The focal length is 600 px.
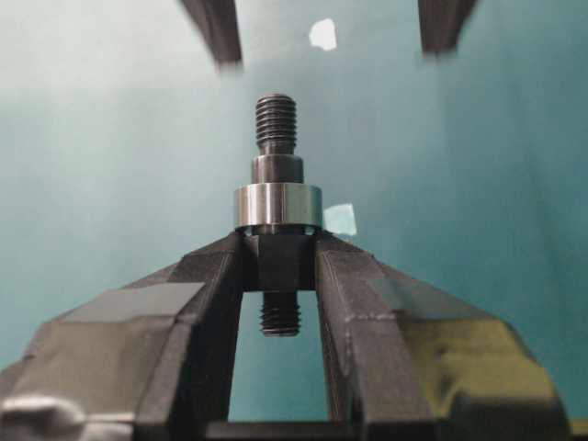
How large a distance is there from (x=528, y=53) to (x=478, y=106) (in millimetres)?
35

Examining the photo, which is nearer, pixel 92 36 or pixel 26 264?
pixel 26 264

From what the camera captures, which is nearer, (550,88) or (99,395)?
(99,395)

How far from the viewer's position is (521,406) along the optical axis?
0.203 ft

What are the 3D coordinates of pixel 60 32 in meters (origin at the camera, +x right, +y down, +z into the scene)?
(-0.109, -0.093, 0.283)

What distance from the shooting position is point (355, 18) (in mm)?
271

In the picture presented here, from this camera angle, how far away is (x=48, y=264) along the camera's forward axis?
24.0 cm

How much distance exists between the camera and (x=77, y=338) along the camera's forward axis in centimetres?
7.4

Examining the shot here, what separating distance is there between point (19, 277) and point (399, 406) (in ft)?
0.698

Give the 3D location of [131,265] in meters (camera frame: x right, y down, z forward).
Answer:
(-0.063, 0.014, 0.237)

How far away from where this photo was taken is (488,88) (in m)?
0.253

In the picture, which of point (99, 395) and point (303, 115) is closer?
point (99, 395)

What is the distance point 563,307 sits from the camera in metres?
0.219

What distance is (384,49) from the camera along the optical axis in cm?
26.4

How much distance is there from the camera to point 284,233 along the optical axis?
151 mm

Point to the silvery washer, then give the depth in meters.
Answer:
[277, 205], 0.149 meters

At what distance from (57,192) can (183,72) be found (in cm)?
7.6

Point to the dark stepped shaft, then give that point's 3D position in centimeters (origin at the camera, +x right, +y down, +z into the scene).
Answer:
(277,125), at (-0.3, -2.7, 15.6)

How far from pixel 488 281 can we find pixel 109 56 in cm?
19.3
